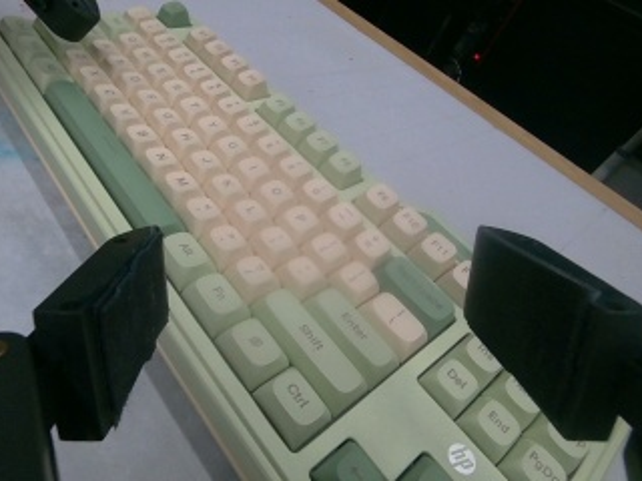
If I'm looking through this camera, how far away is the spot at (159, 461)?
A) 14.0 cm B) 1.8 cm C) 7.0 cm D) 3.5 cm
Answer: A) 14.0 cm
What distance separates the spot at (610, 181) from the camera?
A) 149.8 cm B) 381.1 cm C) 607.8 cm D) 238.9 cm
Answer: A) 149.8 cm
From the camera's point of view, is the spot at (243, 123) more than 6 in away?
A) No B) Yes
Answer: B) Yes
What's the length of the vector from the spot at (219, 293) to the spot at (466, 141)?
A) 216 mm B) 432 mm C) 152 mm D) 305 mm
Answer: D) 305 mm
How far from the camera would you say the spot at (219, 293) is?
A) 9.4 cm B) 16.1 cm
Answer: B) 16.1 cm
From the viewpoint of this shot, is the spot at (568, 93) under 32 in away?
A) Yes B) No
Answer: B) No
